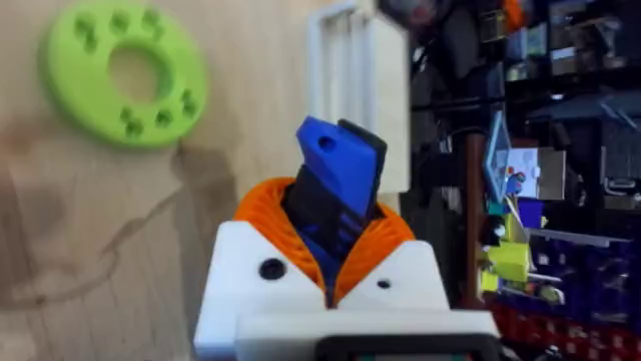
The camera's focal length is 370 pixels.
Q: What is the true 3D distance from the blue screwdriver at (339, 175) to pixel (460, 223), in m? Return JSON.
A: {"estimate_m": 1.201}
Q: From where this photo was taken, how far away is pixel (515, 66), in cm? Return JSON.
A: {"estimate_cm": 324.7}
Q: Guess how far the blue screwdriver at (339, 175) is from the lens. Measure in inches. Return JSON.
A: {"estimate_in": 6.5}
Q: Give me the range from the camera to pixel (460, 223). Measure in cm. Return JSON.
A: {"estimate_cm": 126.2}
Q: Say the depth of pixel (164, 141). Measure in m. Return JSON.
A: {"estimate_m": 0.221}
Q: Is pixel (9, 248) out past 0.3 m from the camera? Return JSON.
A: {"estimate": false}
